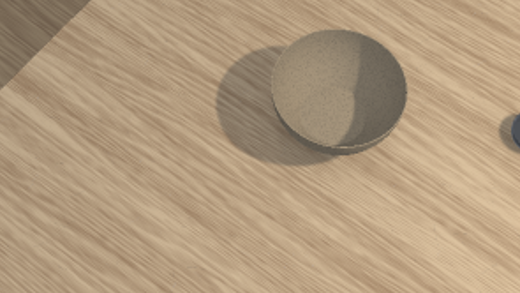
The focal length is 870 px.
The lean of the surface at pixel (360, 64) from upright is 31°.
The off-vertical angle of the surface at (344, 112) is 90°.
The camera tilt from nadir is 25°.
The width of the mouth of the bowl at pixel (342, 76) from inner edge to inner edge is 16 cm.
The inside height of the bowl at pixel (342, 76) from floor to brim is 7 cm.
